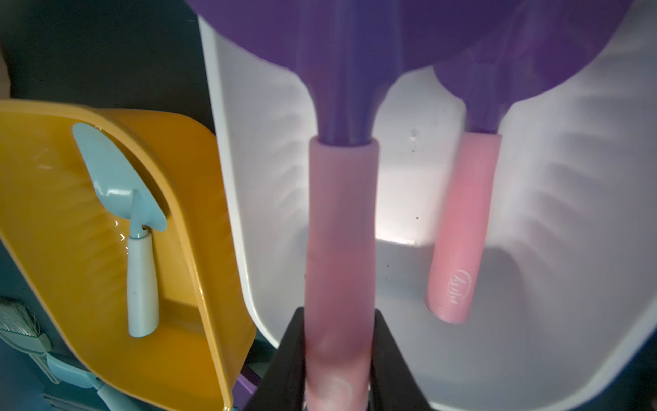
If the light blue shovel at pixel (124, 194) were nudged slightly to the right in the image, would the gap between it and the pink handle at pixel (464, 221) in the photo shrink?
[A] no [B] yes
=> [B] yes
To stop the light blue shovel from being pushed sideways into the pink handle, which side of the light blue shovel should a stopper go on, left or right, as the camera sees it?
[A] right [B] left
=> [A] right
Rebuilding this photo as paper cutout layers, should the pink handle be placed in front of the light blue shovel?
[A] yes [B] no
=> [A] yes
